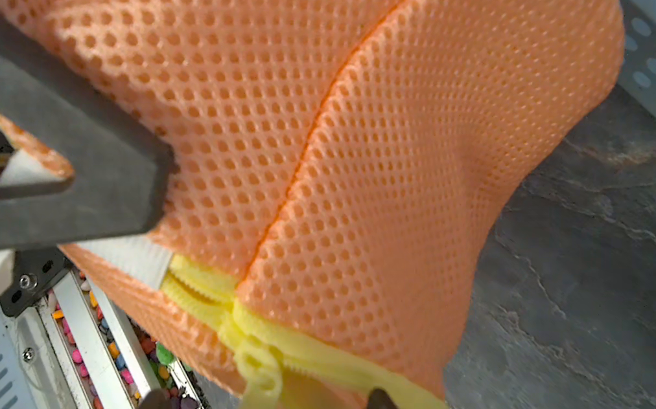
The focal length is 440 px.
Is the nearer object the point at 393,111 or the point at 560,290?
the point at 393,111

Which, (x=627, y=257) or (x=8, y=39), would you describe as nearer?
(x=8, y=39)

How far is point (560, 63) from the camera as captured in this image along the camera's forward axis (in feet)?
0.451

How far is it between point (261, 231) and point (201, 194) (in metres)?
0.014

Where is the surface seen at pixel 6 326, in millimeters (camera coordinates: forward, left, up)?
(316, 254, -90)

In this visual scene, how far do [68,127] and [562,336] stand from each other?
0.251 metres

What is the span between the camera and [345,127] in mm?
96

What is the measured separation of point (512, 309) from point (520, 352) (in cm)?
2.0

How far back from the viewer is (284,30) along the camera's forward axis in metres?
0.083

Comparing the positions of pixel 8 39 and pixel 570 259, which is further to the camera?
pixel 570 259

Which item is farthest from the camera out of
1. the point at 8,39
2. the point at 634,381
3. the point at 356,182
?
the point at 634,381

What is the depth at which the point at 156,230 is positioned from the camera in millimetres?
75

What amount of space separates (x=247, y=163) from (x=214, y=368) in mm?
43

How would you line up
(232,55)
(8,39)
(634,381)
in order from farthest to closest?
1. (634,381)
2. (232,55)
3. (8,39)

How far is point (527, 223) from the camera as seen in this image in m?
0.254

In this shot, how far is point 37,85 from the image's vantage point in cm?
5.7

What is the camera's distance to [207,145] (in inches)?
3.08

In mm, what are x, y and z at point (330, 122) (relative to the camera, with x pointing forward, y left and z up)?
(94, 0, 17)

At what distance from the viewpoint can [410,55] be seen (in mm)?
103

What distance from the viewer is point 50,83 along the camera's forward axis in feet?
0.191

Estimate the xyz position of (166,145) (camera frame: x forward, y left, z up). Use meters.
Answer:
(0.070, 0.027, 0.009)

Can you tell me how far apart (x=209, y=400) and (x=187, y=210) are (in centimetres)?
23.9

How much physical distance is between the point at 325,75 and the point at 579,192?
205 mm
